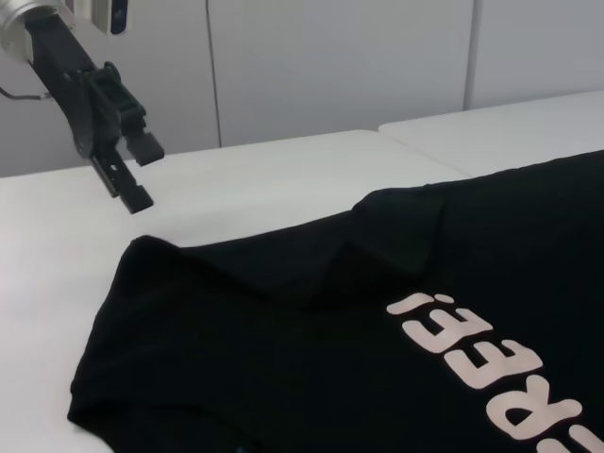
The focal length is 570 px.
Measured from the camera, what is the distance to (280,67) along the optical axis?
33.14 inches

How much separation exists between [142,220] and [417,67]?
1.682 feet

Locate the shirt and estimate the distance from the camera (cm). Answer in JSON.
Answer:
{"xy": [311, 349], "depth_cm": 36.6}

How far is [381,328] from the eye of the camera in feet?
1.26

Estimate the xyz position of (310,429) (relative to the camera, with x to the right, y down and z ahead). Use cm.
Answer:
(0.1, 10.6, 30.2)

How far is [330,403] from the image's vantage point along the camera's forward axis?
0.32 m

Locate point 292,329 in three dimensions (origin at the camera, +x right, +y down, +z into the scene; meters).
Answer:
(-0.010, 0.068, 0.385)

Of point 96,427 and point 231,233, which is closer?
point 96,427

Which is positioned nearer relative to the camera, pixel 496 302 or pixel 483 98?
pixel 496 302

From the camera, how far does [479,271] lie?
1.473 ft

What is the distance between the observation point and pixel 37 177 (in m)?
0.68

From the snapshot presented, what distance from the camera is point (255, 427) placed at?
0.30 m

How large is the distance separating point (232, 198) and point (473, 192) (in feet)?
0.82

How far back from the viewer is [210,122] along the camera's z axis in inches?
34.50

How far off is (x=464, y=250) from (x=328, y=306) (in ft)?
0.46

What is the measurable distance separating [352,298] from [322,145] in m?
0.38

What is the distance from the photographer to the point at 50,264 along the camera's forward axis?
0.48 meters
